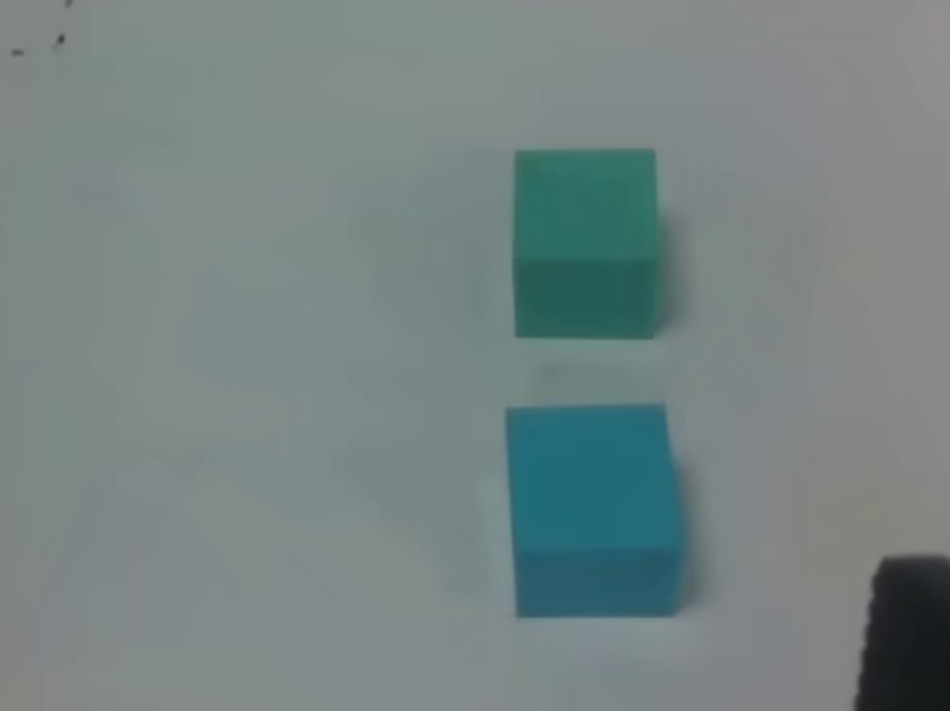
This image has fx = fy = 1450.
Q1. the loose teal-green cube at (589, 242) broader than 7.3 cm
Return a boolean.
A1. false

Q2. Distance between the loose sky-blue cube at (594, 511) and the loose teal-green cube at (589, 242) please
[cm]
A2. approx. 8.5 cm

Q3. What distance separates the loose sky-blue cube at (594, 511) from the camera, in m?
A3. approx. 0.352 m

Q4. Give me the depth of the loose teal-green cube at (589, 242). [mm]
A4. approx. 404 mm

